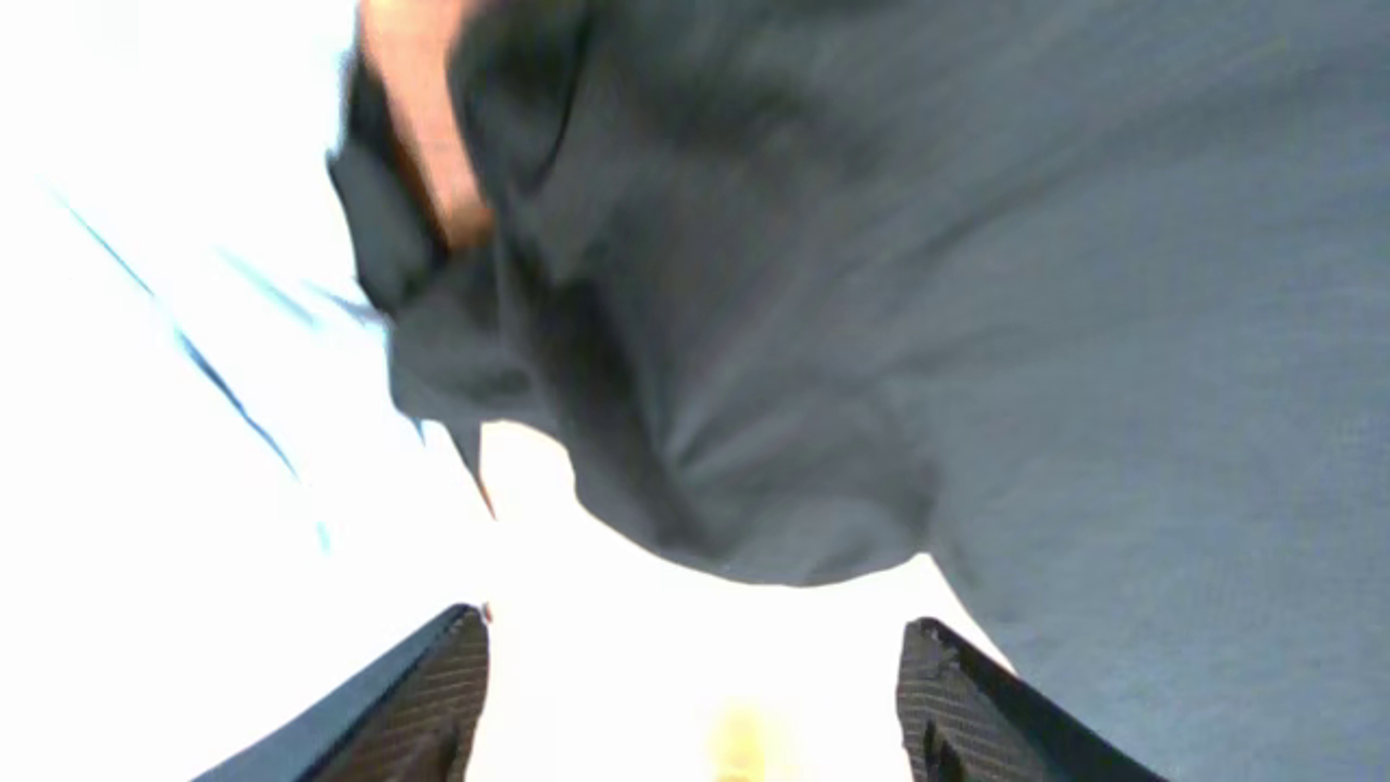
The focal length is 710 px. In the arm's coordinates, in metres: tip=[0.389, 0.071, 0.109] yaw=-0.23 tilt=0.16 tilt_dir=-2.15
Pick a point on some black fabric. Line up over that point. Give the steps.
Black fabric: pixel (924, 283)
Spot straight below the gripper: (719, 275)
Gap right in the picture ≈ 0.054 m
Gap up in the picture ≈ 0.000 m
Picture right, in the arm's axes = (cos(yaw), sin(yaw)) = (cos(-0.23), sin(-0.23)) = (0.974, -0.228)
Picture up, in the arm's axes = (-sin(yaw), cos(yaw)) = (0.228, 0.974)
Move = gap right * picture right + gap up * picture up = 0.054 * (0.974, -0.228) + 0.000 * (0.228, 0.974) = (0.053, -0.012) m
New position = tip + move = (0.389, 0.071) + (0.053, -0.012) = (0.442, 0.059) m
Length of the move = sqrt(0.053^2 + (-0.012)^2) = 0.054 m
Already lined up (within 0.02 m)? 0.054 >= 0.02, so no
